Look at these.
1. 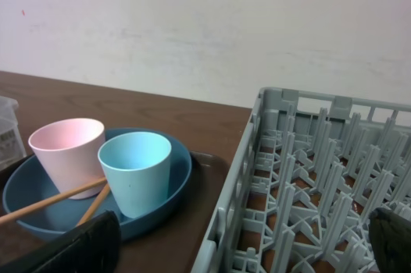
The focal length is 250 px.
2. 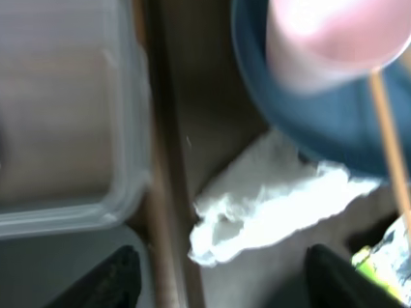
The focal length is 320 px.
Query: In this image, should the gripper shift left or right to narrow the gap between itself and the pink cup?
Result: right
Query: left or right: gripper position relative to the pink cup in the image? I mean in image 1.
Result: right
